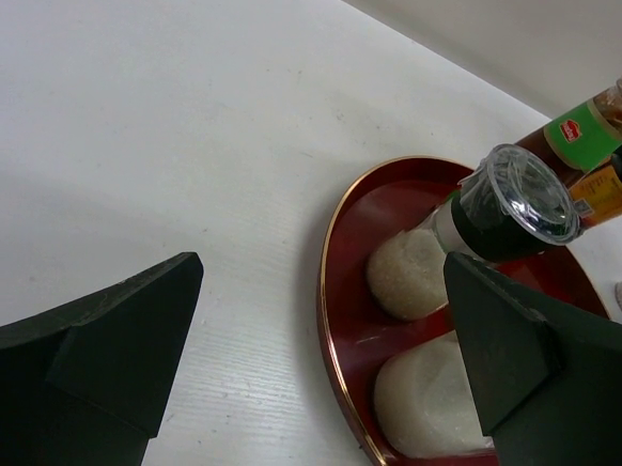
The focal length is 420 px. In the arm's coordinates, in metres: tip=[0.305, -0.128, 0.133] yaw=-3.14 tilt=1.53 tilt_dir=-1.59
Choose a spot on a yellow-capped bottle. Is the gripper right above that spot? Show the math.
Yellow-capped bottle: at (599, 118)
Going straight down, the gripper lands at: (222, 357)
Error right in the picture ≈ 0.158 m
Error up in the picture ≈ 0.117 m
Picture right, in the arm's axes = (cos(yaw), sin(yaw)) = (cos(-3.14), sin(-3.14)) = (-1.000, -0.002)
Picture up, in the arm's axes = (-sin(yaw), cos(yaw)) = (0.002, -1.000)
Move = error right * picture right + error up * picture up = 0.158 * (-1.000, -0.002) + 0.117 * (0.002, -1.000) = (-0.158, -0.117) m
New position = tip + move = (0.305, -0.128) + (-0.158, -0.117) = (0.147, -0.245) m
Length of the move = sqrt((-0.158)^2 + (-0.117)^2) = 0.197 m
Lined up (within 0.02 m)? 0.197 >= 0.02, so no
